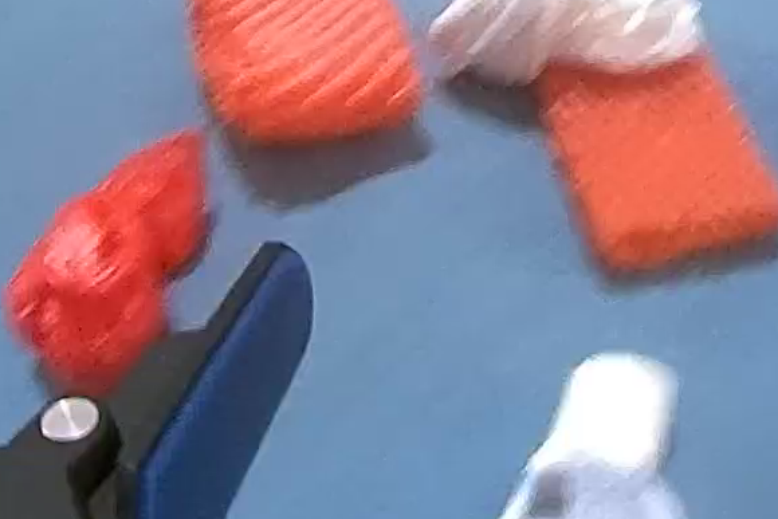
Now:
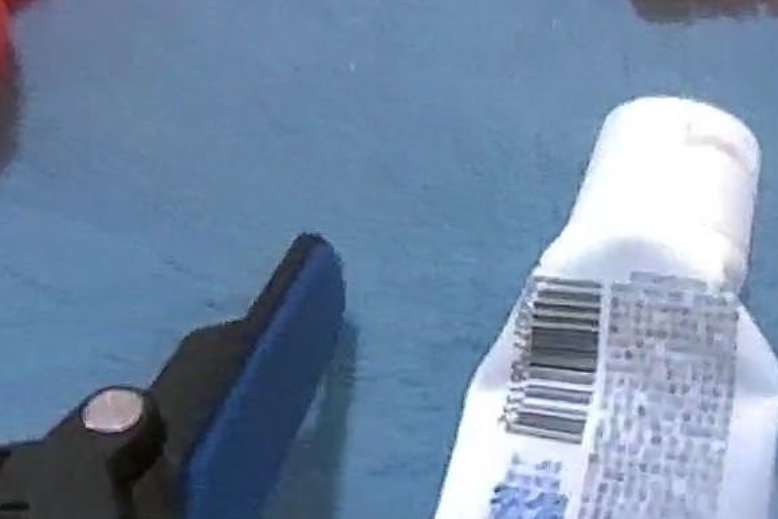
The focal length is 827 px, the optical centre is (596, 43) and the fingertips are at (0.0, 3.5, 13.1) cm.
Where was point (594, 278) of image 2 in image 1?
[563, 469]
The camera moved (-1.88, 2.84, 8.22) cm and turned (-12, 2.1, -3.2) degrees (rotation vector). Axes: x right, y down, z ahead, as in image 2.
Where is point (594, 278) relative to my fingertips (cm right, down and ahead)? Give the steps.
Match in image 1: (563, 469)
Lens distortion: too large to triangulate
Depth ≈ 11.4 cm
Right of the camera = (x - centre x) × depth / focal length = (594 - 596) × 11.4 / 827 = 0.0 cm
Down from the camera = (y - centre y) × depth / focal length = (278 - 43) × 11.4 / 827 = 3.2 cm
Offset = (right, down, depth) - fingertips = (0.0, 3.2, 11.4) - (0.0, 3.5, 13.1) = (0.0, -0.3, -1.7) cm
If I closed now, would that point be between the fingertips? yes
